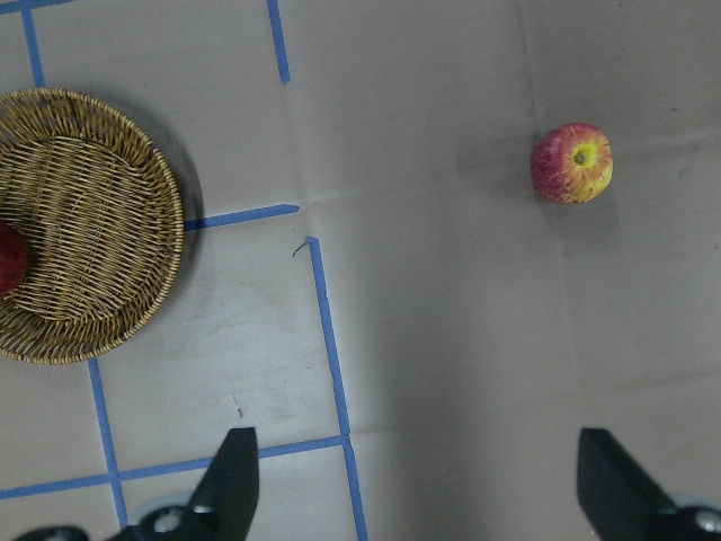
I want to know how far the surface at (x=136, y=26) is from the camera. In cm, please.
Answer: 49.8 cm.
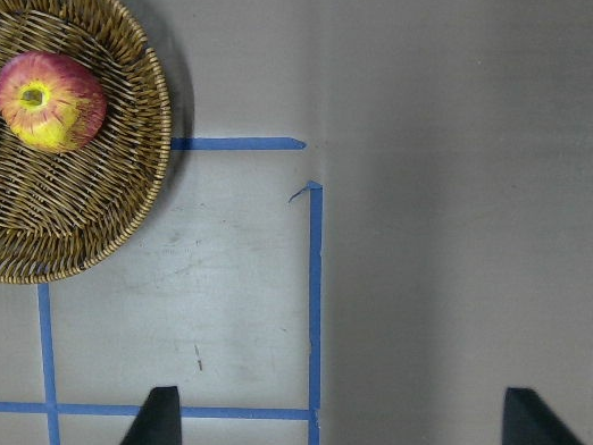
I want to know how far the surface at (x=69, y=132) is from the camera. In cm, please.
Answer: 38.4 cm.
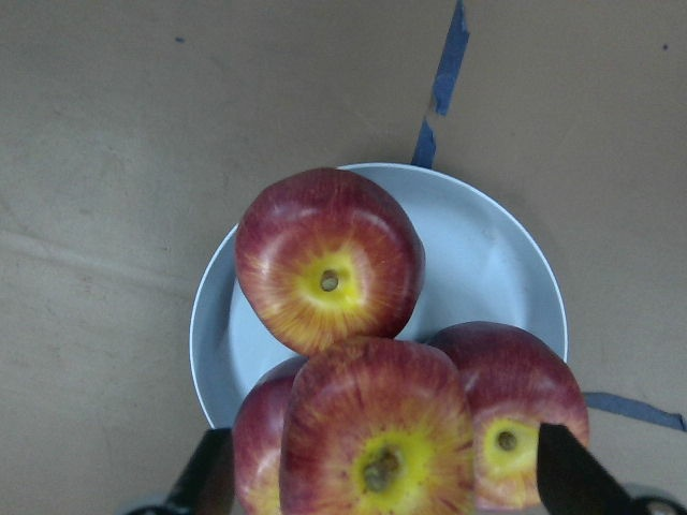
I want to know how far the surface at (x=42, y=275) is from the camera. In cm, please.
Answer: 26.1 cm.
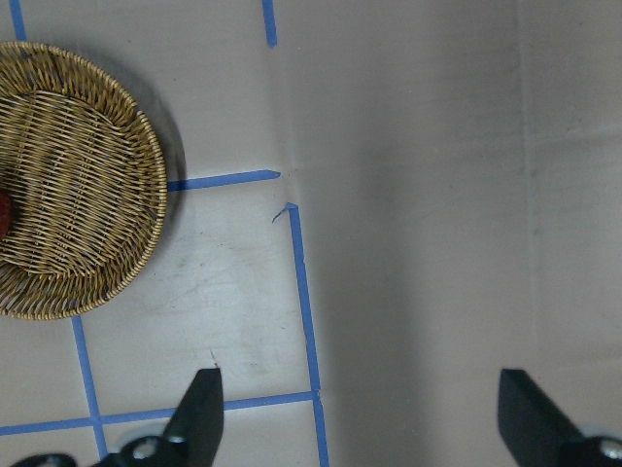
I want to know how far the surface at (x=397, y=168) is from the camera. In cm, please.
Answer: 44.8 cm.
